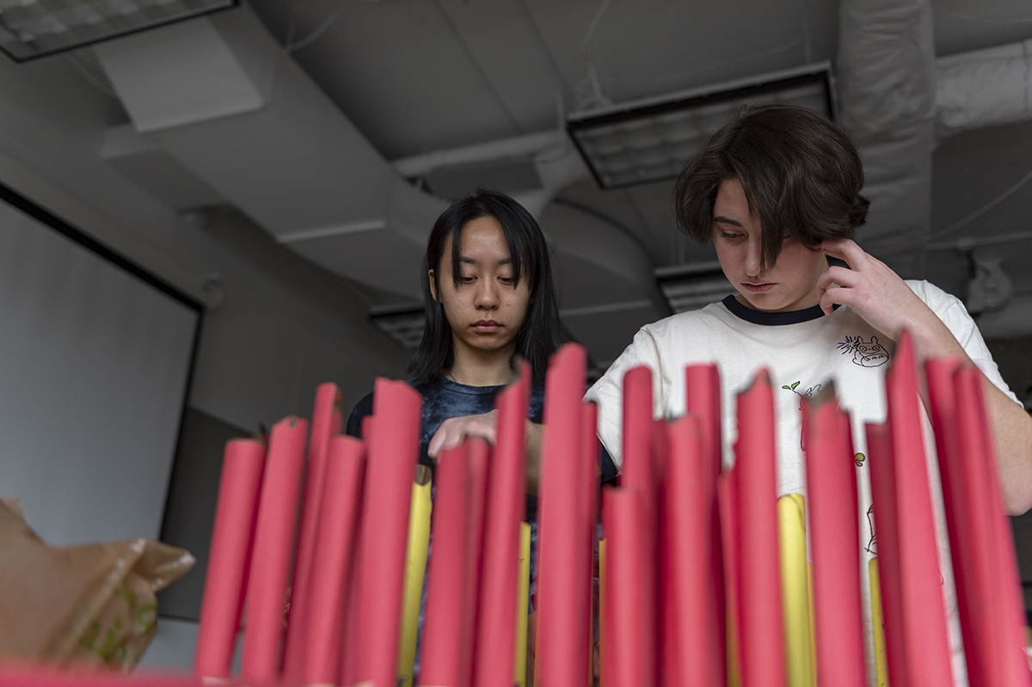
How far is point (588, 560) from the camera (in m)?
0.410
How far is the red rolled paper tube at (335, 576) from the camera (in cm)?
40.4
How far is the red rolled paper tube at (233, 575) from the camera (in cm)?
42.9
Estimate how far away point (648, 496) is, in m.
0.393
